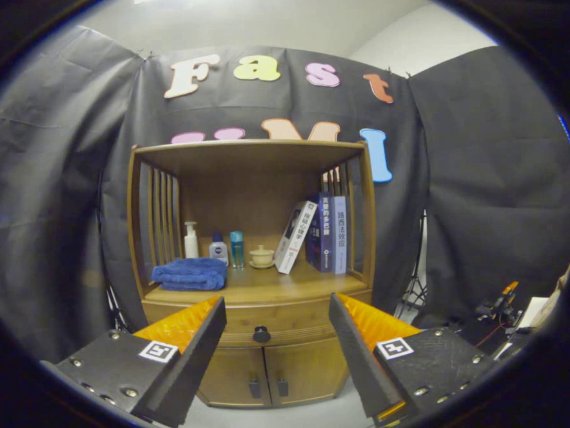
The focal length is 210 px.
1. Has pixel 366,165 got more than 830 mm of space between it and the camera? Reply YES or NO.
NO.
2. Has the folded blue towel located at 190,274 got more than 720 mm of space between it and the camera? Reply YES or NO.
NO.
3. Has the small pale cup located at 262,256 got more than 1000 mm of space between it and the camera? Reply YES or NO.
NO.
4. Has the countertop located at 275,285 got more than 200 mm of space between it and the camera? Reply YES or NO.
YES.
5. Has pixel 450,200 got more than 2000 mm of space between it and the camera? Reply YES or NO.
NO.
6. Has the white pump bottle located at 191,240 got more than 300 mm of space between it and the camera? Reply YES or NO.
YES.
